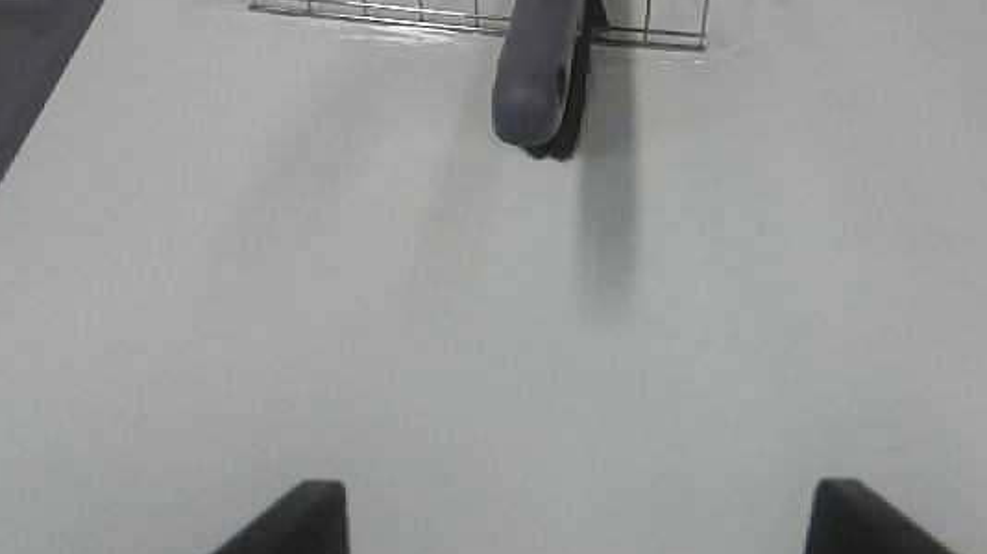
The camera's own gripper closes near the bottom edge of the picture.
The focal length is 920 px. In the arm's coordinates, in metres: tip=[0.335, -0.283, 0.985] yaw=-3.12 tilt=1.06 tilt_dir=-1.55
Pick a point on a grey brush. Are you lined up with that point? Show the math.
Grey brush: pixel (544, 32)
Where the gripper would land if lowered straight down: below the image
Error right in the image ≈ -0.007 m
Error up in the image ≈ 0.266 m
Image right, in the arm's axes = (cos(yaw), sin(yaw)) = (cos(-3.12), sin(-3.12)) = (-1.000, -0.022)
Image up, in the arm's axes = (-sin(yaw), cos(yaw)) = (0.022, -1.000)
Move = error right * image right + error up * image up = -0.007 * (-1.000, -0.022) + 0.266 * (0.022, -1.000) = (0.013, -0.266) m
New position = tip + move = (0.335, -0.283) + (0.013, -0.266) = (0.348, -0.549) m
Length of the move = sqrt(0.013^2 + (-0.266)^2) = 0.266 m
Lined up (within 0.02 m)? 0.266 >= 0.02, so no
